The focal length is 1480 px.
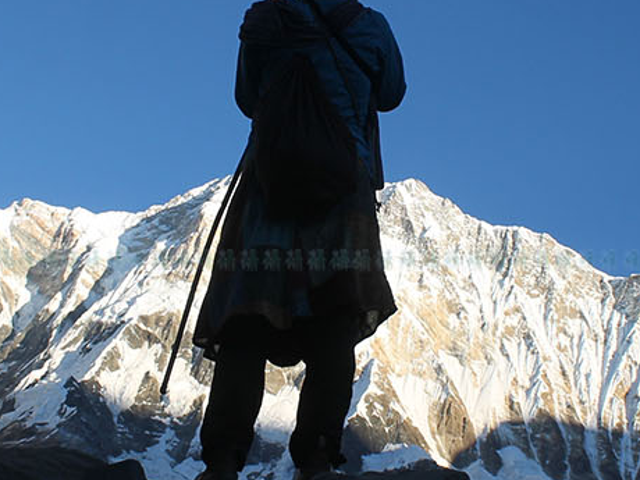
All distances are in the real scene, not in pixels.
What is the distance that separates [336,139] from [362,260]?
696 mm

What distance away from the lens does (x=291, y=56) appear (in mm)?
8396

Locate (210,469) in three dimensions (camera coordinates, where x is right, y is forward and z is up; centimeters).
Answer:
(-65, 878, -136)

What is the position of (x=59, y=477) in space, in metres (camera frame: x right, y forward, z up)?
(-1.78, 10.12, -1.62)

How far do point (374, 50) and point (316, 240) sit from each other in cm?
121

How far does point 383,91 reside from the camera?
882 cm

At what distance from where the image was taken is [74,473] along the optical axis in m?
10.4

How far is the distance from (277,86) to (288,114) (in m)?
0.24

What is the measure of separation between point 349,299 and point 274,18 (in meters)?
1.70

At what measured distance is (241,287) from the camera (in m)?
8.29

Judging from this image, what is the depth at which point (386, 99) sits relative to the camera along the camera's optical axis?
888 centimetres

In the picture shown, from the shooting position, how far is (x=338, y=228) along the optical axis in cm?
830

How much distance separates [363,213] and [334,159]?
501 mm

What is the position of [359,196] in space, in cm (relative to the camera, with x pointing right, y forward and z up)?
(22, 839, 24)

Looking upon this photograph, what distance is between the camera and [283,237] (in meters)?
8.26

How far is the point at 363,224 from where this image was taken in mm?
8407

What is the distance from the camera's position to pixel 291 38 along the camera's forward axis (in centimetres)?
850
